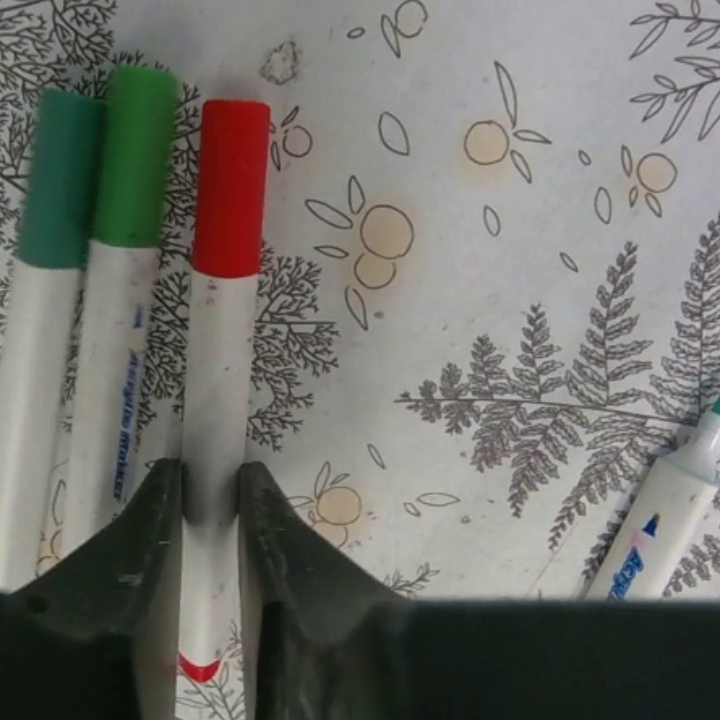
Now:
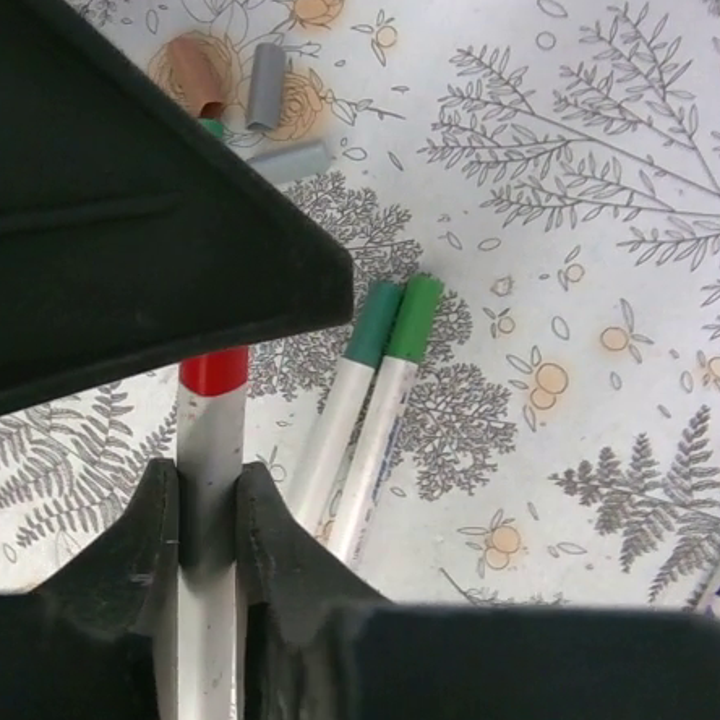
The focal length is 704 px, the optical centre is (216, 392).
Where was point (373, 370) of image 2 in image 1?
[76, 272]
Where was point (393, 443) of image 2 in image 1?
[135, 390]
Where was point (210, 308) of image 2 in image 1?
moved
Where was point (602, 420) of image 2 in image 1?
[473, 293]
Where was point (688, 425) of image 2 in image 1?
[604, 280]
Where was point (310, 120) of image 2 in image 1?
out of view
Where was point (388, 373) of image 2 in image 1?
[103, 276]
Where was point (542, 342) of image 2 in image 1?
[364, 168]
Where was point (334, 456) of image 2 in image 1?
[38, 429]
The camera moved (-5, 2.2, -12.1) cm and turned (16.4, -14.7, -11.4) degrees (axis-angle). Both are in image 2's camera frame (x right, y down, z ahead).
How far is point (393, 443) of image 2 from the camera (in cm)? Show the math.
Same point in image 1: (135, 390)
Lens distortion: small
Corrected for the turn = (135, 390) rotated by (-16.4, 14.7, 11.4) degrees = (298, 599)
Parallax in y = 599 - 443 = 156 px
Pixels from centre = 599 - 392 = 207 px
Depth = (focal length * move down - pixels from centre * move ahead) / parallax = (704 * 2.2 - 207 * (-12.1)) / 156 = (1548.8 - (-2504.7)) / 156 = 4053.5 / 156 = 26.0 cm
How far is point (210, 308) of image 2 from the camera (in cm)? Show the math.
Same point in image 1: it moved, so can't triangulate
Depth by eye: about 11.0 cm
